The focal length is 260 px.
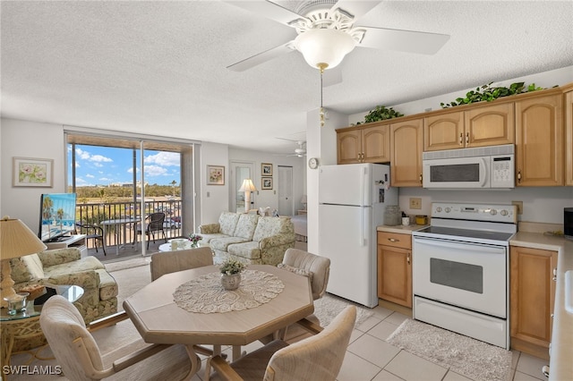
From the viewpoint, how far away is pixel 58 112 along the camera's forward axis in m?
3.48

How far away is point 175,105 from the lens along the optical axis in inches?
128

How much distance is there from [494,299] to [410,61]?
2140 millimetres

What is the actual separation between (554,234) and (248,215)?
13.7 ft

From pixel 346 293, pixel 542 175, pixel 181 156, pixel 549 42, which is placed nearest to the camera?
pixel 549 42

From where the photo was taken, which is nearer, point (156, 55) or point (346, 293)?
point (156, 55)

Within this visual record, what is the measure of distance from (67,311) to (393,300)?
285 centimetres

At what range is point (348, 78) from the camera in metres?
2.52

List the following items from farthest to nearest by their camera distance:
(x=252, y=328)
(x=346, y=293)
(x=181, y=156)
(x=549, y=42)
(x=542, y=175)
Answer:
(x=181, y=156)
(x=346, y=293)
(x=542, y=175)
(x=549, y=42)
(x=252, y=328)

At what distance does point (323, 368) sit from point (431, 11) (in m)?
1.93

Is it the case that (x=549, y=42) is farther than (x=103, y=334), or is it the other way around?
(x=103, y=334)

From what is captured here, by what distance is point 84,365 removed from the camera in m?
1.04

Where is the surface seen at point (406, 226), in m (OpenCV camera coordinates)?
(1.38, 0.42, 3.02)

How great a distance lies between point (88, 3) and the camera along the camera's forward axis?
1.45 meters

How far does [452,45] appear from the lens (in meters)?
1.92

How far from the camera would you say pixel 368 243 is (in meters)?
2.94

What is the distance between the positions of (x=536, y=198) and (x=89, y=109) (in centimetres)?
515

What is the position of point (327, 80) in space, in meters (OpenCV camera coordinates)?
(0.30, -0.80, 1.92)

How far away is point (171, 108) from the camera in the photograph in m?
3.41

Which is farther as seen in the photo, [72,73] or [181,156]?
[181,156]

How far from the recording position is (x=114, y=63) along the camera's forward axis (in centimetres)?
216

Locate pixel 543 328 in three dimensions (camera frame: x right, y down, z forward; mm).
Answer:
(2022, 1087, 2055)

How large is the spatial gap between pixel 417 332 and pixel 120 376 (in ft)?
7.97
